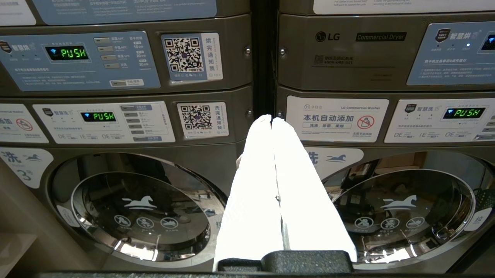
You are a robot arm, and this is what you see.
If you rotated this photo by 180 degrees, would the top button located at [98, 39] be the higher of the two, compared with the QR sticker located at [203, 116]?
No
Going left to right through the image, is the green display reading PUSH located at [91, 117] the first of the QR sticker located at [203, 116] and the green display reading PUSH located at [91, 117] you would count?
Yes
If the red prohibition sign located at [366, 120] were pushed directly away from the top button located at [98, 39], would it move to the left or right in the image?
Right
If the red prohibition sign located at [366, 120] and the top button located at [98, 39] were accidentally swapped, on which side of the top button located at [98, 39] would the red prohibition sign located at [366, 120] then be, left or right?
Left
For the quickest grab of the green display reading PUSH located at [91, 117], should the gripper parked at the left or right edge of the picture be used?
Left
